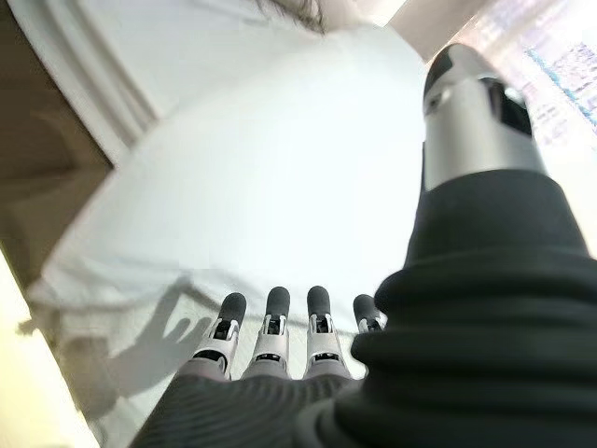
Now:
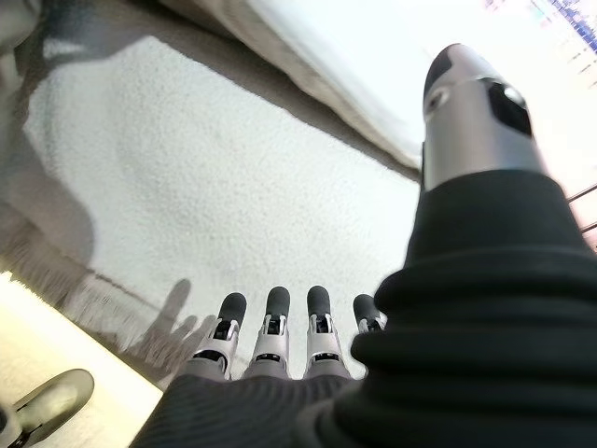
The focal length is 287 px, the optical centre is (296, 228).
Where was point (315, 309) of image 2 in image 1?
on the gripper
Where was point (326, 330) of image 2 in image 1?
on the gripper
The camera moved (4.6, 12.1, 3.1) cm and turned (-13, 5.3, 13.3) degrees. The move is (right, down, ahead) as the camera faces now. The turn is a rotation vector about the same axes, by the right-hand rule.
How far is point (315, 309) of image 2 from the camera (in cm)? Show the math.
In image 1: it moves with the camera, so can't triangulate
Depth by eye ≈ 15.0 cm
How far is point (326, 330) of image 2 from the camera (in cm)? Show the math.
In image 1: it moves with the camera, so can't triangulate
Depth by eye ≈ 13.6 cm
